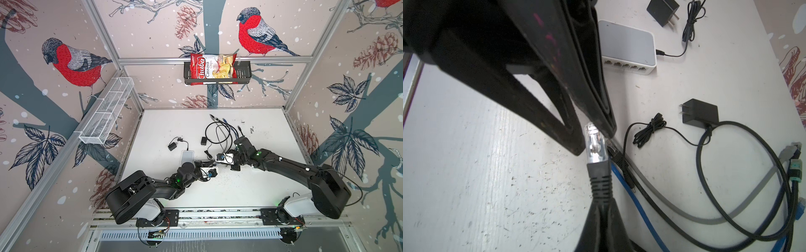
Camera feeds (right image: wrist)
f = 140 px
Among the switch located at (627, 41) and the plug located at (596, 148), the end effector's fingertips are closer to the plug.
The black boot located at (601, 183) lies roughly 2.4cm from the fingertips.
